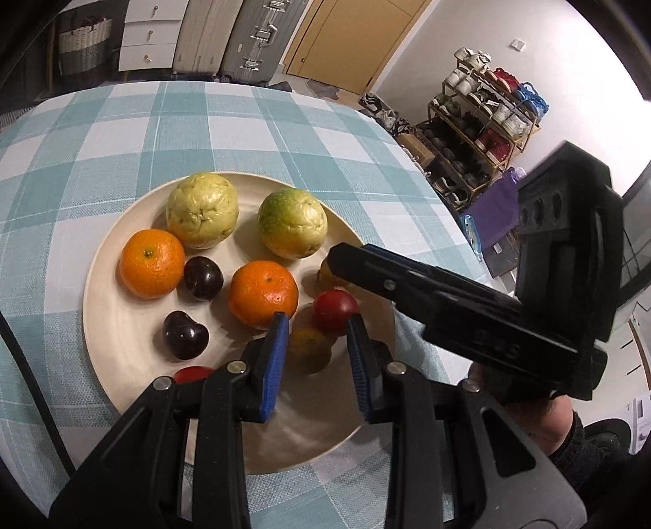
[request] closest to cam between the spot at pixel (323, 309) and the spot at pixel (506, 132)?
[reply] The spot at pixel (323, 309).
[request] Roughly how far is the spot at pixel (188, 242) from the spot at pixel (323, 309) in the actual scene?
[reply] Approximately 98 mm.
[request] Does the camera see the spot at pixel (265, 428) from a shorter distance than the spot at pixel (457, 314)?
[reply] Nope.
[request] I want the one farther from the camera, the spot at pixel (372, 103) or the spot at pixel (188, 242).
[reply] The spot at pixel (372, 103).
